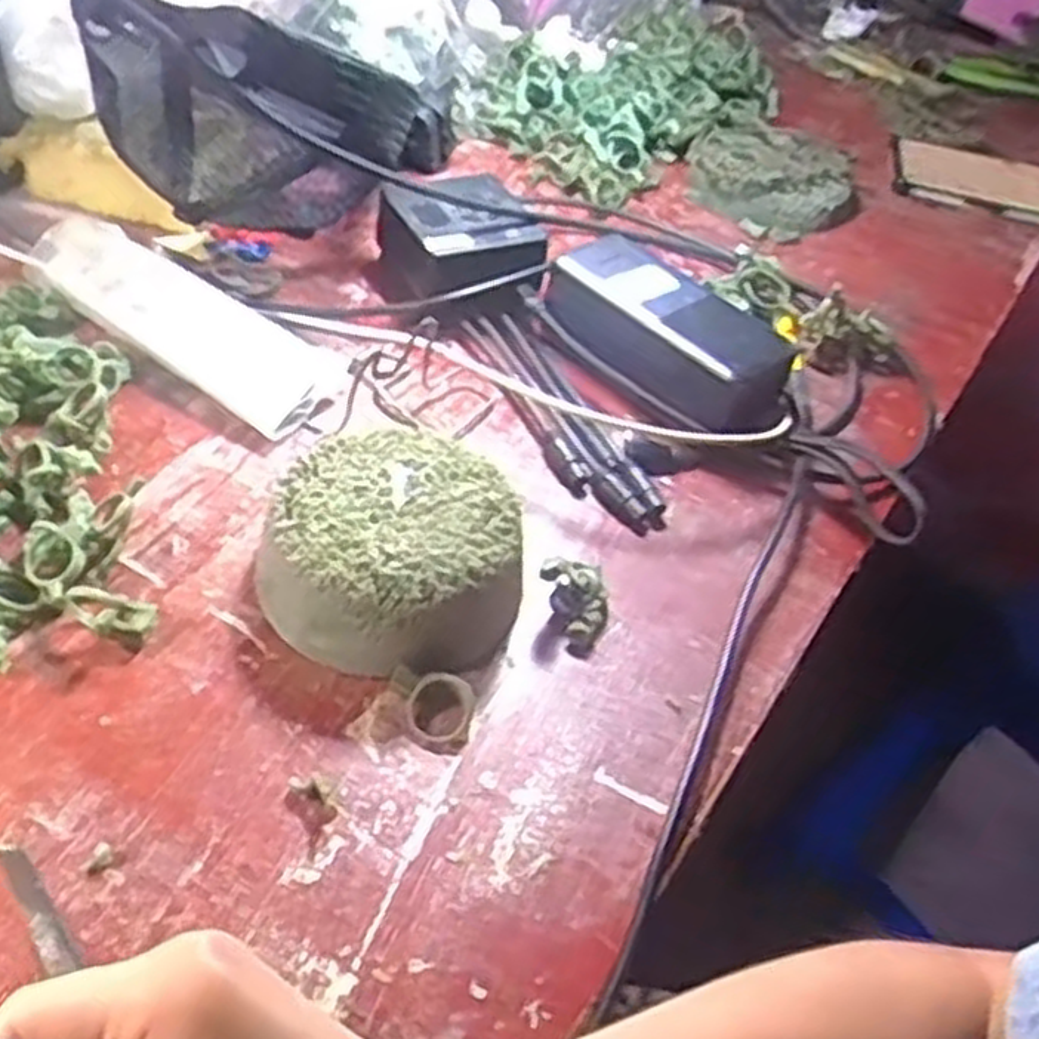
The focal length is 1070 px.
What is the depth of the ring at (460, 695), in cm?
40.9
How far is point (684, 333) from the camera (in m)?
0.53
